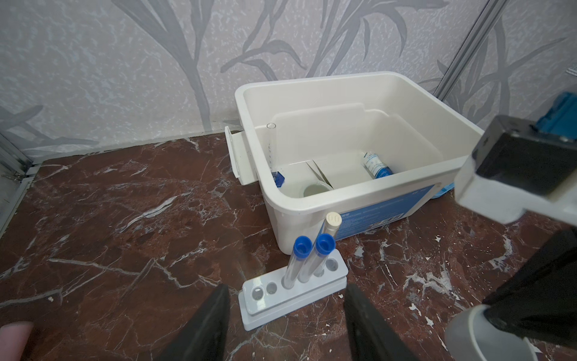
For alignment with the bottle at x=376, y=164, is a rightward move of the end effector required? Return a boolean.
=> True
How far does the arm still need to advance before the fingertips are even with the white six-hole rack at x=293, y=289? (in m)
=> 0.112 m.
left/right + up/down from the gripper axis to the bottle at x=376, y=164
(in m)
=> Right 0.198 m / down 0.082 m.
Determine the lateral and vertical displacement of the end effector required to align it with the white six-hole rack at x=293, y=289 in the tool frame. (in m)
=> Right 0.010 m / down 0.146 m.
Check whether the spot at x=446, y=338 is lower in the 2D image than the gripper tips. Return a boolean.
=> True.
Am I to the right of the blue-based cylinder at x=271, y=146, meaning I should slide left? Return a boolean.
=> True
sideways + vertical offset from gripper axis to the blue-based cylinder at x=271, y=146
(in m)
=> Left 0.024 m / down 0.026 m.
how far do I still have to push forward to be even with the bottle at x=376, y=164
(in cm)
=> 34.4 cm.
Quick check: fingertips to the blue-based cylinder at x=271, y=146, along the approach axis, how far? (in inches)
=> 11.3 in.
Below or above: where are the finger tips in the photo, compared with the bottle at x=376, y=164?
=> Below.
